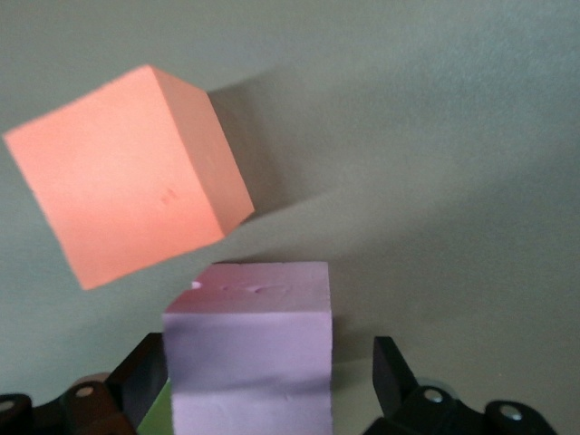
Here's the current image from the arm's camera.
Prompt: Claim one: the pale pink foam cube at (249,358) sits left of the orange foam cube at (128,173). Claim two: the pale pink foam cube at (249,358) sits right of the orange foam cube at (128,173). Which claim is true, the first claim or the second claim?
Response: the second claim

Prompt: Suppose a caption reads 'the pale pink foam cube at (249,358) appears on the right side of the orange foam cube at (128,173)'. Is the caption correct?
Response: yes

